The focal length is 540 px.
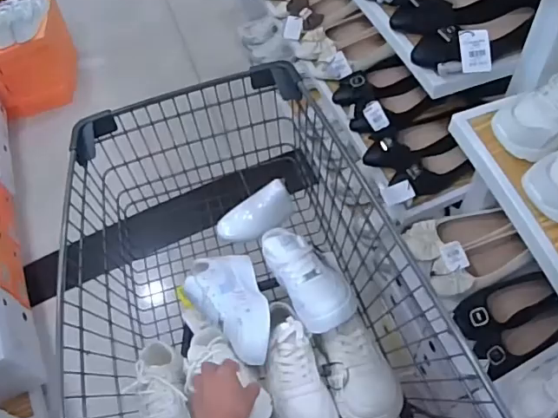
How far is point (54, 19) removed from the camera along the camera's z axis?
1.698 meters

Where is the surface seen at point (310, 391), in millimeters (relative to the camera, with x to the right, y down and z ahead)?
(40, 252, 709)

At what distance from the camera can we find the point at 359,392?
2.301 feet

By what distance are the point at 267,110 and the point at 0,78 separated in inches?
49.32

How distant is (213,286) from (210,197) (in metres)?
0.870

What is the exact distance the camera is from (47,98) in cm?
180.2

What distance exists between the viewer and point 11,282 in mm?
1320

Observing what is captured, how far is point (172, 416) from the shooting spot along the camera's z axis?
68.7 centimetres

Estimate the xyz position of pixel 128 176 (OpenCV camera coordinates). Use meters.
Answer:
(-0.267, -0.060, 0.914)

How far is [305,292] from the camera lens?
30.30 inches

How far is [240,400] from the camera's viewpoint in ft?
1.832

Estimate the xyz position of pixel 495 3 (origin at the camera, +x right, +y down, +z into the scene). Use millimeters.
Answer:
(320, -325, 731)

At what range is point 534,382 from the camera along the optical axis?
0.733m

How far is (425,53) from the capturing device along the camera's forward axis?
2.316ft
